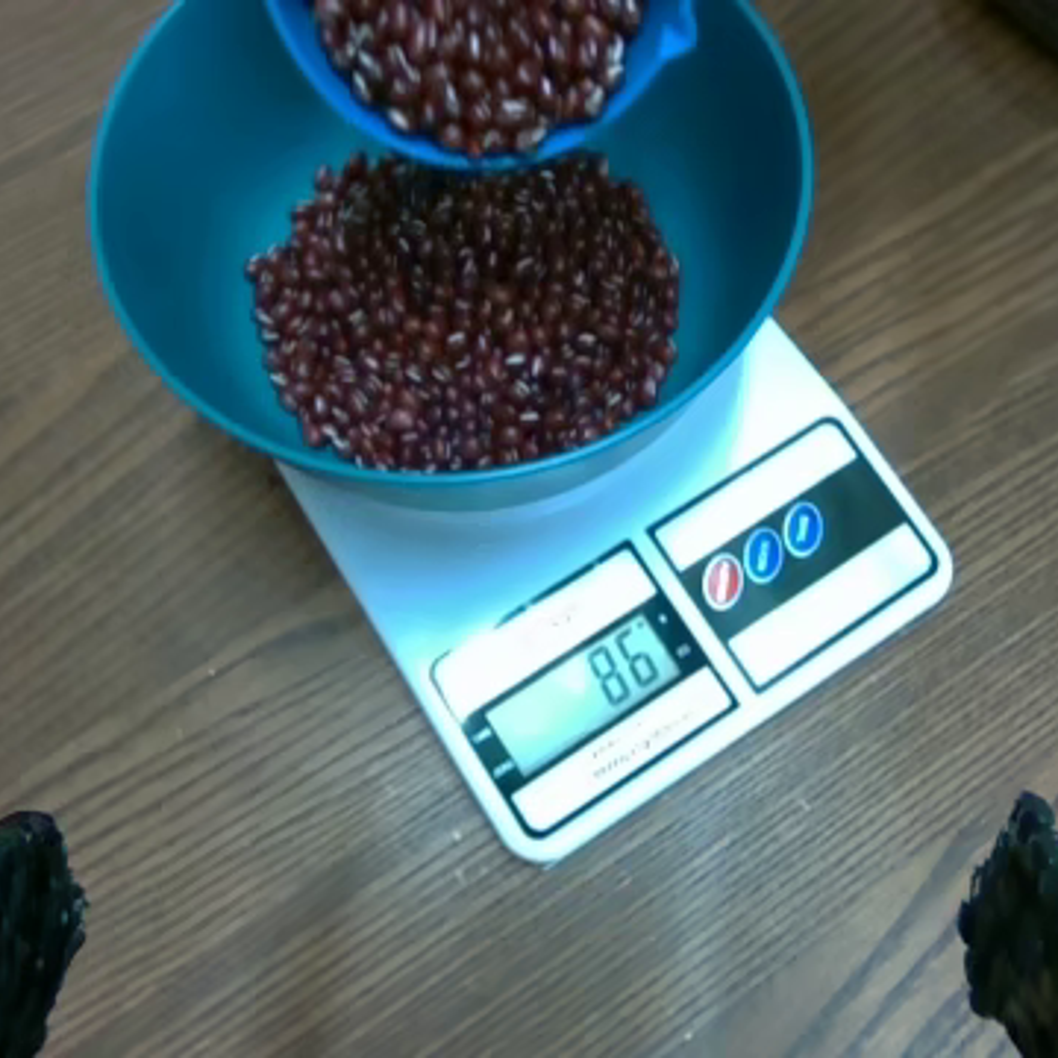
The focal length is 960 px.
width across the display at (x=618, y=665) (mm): 20
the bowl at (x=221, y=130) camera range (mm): 259
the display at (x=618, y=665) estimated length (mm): 52
